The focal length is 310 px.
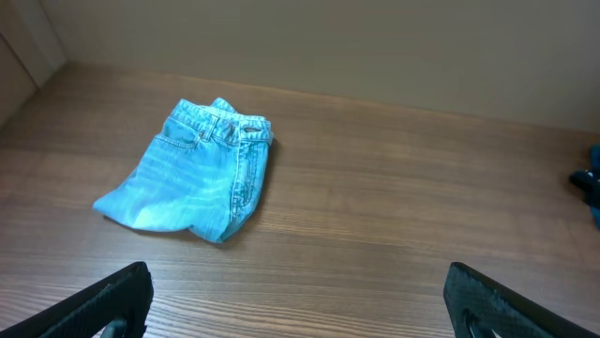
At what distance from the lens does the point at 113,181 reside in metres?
0.527

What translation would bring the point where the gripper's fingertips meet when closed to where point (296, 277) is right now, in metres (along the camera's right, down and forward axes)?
(-0.005, 0.131, 0.371)

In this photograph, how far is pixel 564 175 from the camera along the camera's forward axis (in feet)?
2.230

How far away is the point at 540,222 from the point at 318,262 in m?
0.458

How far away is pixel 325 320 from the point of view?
43.4 cm

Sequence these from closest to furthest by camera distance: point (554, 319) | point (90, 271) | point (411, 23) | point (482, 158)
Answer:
point (554, 319)
point (90, 271)
point (411, 23)
point (482, 158)

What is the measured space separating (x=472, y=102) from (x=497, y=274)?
1.382 ft

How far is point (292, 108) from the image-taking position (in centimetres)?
70.3

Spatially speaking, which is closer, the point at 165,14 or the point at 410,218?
the point at 410,218

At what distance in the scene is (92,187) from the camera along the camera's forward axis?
1.692ft

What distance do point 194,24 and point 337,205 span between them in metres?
0.470

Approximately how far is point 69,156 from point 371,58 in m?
0.628

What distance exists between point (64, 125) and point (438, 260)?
743mm

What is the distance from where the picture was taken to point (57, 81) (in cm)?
66.5

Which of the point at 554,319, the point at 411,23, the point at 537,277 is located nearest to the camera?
the point at 554,319

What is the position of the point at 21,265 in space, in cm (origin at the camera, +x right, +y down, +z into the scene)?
(-39.7, 13.5, 42.7)

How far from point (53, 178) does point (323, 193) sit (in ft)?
1.544

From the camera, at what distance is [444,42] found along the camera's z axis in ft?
2.054

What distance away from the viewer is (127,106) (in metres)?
0.643

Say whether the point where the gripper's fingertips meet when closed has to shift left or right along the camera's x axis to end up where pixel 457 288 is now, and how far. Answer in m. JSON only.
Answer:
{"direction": "right", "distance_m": 0.047}

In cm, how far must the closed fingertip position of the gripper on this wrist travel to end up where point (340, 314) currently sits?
39.3

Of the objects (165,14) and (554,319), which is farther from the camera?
(165,14)

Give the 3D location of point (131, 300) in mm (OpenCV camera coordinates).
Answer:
(-47, 37, 84)

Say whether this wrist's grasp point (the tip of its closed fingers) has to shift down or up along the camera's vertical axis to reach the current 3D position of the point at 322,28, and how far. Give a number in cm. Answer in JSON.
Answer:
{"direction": "up", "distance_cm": 32.1}

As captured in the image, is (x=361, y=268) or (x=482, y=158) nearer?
(x=361, y=268)

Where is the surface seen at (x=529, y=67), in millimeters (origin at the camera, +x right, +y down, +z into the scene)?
(499, -224, 657)

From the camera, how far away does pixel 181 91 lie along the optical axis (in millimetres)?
693
